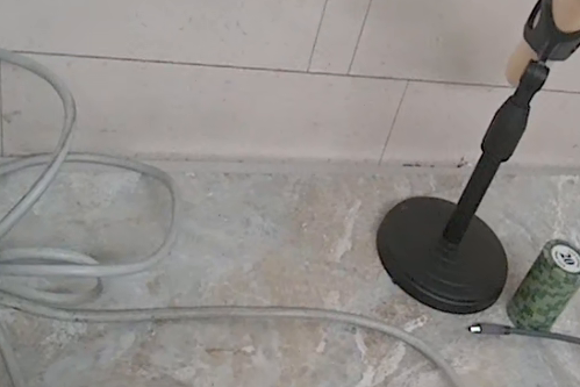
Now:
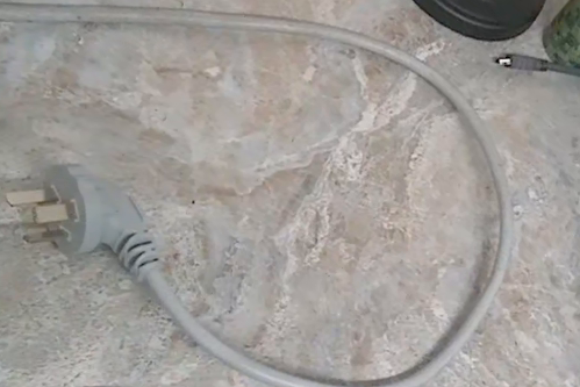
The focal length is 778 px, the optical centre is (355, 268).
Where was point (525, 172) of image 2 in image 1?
out of view
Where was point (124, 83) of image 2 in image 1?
[184, 361]
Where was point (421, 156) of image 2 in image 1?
out of view
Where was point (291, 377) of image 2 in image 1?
out of view
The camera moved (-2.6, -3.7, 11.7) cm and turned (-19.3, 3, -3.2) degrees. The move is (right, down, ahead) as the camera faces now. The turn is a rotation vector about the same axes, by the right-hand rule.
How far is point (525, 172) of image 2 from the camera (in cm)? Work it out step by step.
Same point in image 1: out of view, so can't triangulate
Depth ≈ 45.1 cm
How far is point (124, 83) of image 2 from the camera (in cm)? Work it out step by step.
Same point in image 1: (184, 361)
Lens distortion: small, but non-square pixels can throw off triangulation
Depth ≈ 37.3 cm
